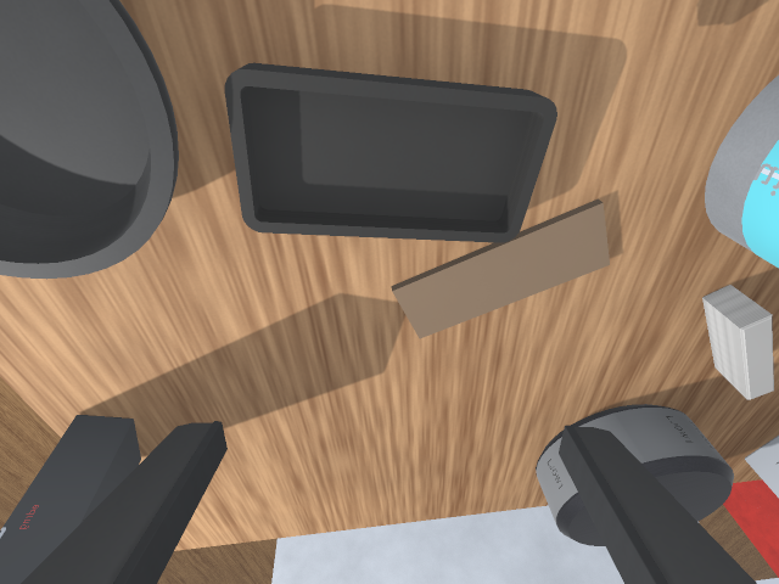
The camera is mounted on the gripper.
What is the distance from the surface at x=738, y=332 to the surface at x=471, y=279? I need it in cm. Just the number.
10.0
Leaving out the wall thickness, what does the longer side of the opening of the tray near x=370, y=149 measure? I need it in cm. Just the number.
7.2
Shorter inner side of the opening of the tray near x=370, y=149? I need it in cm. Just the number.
3.3
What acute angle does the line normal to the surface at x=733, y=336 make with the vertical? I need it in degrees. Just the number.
90
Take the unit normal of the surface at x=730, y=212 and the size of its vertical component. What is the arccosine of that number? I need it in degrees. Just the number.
90
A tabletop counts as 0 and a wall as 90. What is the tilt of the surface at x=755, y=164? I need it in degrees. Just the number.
89
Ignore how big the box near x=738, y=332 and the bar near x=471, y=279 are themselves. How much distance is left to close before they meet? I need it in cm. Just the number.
5.0
